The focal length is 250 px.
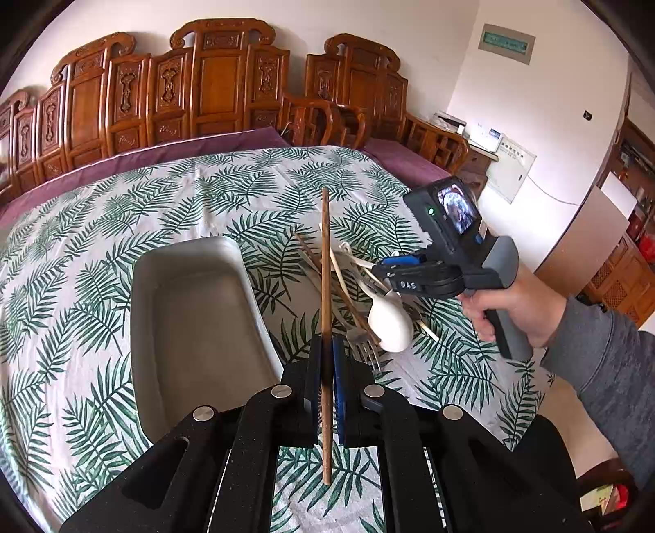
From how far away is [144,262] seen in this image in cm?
22.1

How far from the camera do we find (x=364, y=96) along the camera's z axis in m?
1.19

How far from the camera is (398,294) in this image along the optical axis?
318 millimetres

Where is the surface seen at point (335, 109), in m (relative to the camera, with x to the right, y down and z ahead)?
(0.026, -0.556, 0.691)

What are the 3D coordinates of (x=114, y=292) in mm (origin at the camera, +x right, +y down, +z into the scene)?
(-272, 18, 237)

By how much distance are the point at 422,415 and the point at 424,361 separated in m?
0.22

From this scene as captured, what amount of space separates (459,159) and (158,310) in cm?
143.2

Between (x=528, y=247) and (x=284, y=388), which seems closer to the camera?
(x=284, y=388)

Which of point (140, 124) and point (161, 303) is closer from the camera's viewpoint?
point (161, 303)

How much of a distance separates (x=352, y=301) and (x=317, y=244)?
112mm

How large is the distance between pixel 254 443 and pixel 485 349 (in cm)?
34.4

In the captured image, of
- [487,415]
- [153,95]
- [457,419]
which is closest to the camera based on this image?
[457,419]

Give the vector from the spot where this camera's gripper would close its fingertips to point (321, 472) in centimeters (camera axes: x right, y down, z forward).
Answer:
(-0.4, 13.1, 3.9)

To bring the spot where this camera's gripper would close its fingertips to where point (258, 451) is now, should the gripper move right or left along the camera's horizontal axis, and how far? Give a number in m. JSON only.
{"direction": "left", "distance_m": 0.018}

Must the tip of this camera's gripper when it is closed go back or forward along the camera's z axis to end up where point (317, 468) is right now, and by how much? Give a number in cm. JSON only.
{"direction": "forward", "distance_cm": 4.2}

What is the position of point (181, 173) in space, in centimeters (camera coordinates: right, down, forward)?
(-32.6, -23.5, 45.9)

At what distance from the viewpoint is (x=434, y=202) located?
197 mm

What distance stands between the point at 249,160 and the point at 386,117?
1201 millimetres

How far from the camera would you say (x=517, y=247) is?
140.1cm

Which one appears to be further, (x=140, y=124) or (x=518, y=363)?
(x=140, y=124)

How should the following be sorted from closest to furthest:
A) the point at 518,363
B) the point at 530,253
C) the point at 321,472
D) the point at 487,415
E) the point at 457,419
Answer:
the point at 457,419, the point at 321,472, the point at 487,415, the point at 518,363, the point at 530,253

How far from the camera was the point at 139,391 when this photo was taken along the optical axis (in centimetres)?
13.9

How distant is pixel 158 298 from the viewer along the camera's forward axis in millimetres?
246

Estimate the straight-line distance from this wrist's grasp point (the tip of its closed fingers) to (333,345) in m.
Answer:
0.02

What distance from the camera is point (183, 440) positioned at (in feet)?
0.17

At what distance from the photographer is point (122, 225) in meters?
0.32

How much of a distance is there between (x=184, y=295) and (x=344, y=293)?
7.51 inches
